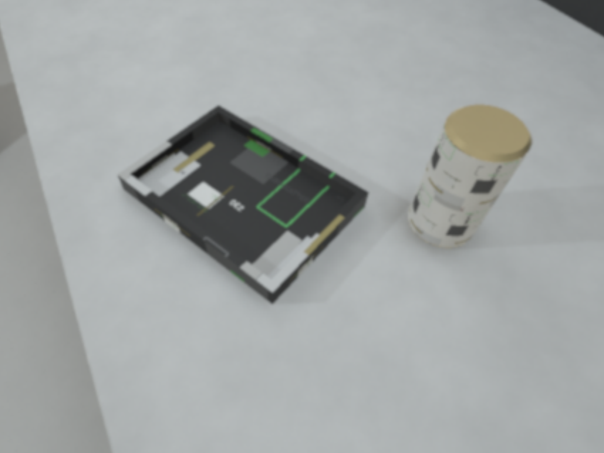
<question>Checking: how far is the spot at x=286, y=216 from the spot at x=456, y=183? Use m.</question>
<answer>0.159</answer>
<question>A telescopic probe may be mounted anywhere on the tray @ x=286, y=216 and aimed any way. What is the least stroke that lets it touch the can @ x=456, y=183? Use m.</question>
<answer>0.043</answer>
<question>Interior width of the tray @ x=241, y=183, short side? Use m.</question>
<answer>0.131</answer>
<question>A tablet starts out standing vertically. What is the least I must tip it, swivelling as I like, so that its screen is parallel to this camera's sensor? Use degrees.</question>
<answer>53</answer>
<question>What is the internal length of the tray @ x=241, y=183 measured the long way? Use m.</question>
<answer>0.193</answer>
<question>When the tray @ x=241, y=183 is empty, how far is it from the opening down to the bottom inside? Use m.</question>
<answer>0.014</answer>
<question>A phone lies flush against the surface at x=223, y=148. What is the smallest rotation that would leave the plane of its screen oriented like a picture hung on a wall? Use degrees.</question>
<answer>90</answer>
